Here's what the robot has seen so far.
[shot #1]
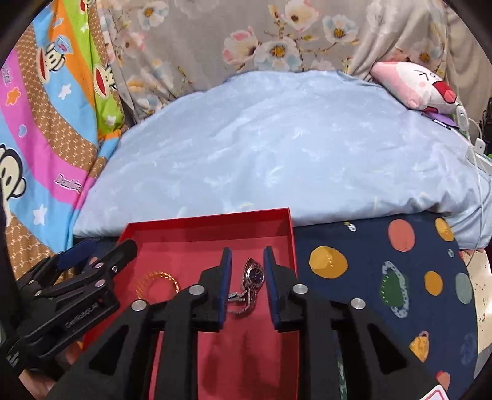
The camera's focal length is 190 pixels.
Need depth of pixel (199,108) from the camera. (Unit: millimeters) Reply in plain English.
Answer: Roughly 664 mm from the viewpoint.
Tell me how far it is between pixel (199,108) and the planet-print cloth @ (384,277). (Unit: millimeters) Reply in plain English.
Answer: About 768 mm apart.
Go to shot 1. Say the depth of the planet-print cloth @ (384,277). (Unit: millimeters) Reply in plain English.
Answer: That's 166 mm.
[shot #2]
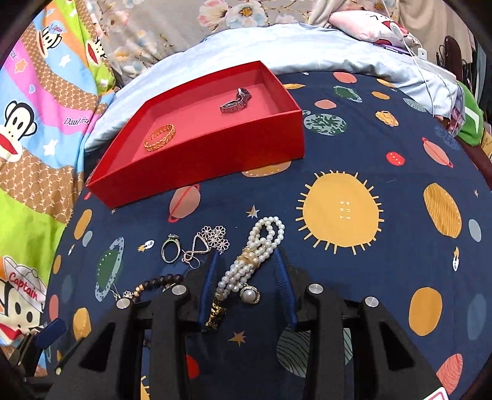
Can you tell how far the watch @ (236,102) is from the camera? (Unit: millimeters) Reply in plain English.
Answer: Roughly 255 mm from the viewpoint.
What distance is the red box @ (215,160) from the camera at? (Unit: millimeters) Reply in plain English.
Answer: Its depth is about 162 mm.
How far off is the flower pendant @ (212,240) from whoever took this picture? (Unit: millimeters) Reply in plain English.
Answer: Roughly 144 mm.
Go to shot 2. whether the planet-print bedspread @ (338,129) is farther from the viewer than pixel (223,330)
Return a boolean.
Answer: true
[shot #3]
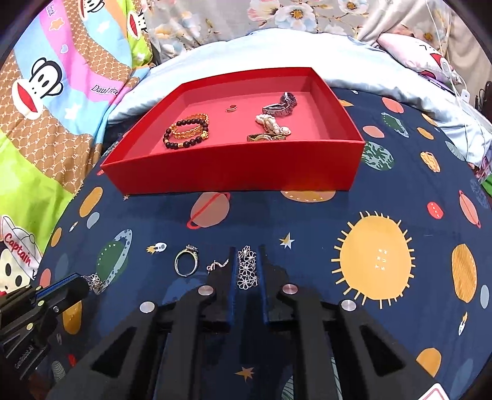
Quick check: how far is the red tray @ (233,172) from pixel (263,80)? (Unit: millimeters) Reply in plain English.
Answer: Best guess: 236 mm.
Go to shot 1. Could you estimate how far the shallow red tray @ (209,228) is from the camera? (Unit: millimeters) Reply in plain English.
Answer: The shallow red tray @ (209,228) sits about 241 mm away.
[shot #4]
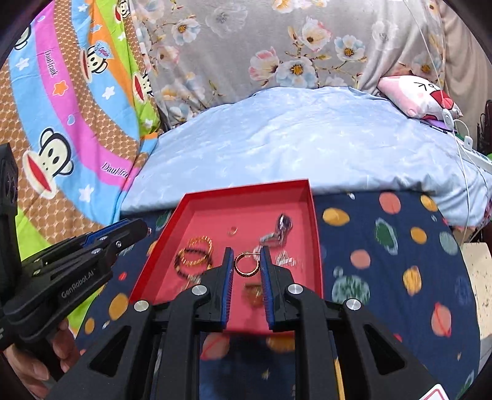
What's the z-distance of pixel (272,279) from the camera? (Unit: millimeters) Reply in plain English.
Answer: Around 87 mm.
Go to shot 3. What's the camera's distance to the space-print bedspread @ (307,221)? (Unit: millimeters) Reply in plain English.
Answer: It's 137 mm away.
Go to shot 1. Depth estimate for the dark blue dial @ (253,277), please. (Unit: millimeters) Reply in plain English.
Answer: That's 198 mm.
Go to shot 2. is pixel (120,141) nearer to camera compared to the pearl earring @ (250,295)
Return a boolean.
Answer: false
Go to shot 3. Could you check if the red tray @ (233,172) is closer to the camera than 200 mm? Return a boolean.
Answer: true
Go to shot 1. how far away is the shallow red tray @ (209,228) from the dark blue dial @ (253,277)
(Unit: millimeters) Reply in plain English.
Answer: Roughly 86 mm.
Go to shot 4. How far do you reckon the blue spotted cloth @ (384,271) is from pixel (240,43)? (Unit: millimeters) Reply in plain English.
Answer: approx 1066 mm
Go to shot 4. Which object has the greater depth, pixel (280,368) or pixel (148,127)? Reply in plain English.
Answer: Probably pixel (148,127).
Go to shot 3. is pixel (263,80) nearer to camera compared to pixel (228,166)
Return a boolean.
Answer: false
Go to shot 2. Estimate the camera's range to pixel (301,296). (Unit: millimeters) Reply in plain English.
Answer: Roughly 74 mm.
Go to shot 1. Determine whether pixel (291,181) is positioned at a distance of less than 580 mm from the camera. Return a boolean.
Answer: true
